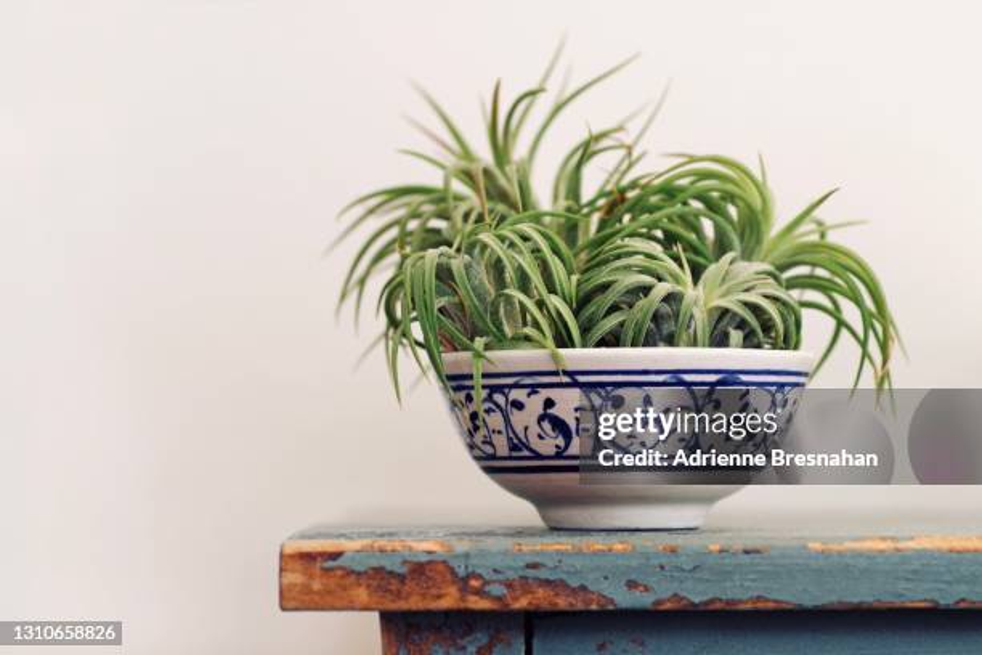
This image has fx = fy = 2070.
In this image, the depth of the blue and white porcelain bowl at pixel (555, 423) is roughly 671mm.
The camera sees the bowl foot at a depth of 682mm.
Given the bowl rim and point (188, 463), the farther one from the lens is point (188, 463).
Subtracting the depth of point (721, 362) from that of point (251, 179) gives 271mm.
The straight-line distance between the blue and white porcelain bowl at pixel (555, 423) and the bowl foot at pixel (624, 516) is 40mm.
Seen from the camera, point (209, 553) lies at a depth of 914mm.
